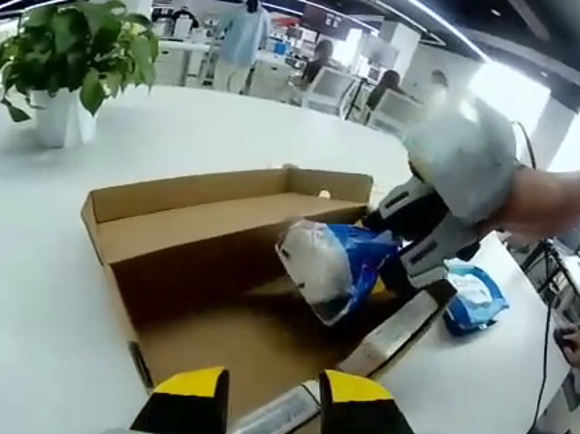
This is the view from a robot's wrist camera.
What's nearer the camera in this picture, point 401,107 or point 468,319? Answer: point 468,319
Okay, point 465,54 versus point 338,74: which one's closer to the camera? Answer: point 338,74
Report the depth value at point 314,13. (Unit: feet) Leave out the unit. Answer: 8.0
how far away is point 274,135 from the camera in this shot
(Unit: feet) Leave out the unit. Answer: 2.3
What's the depth of point 481,310 in this frame, in feet? Leave out the unit. Answer: 1.1
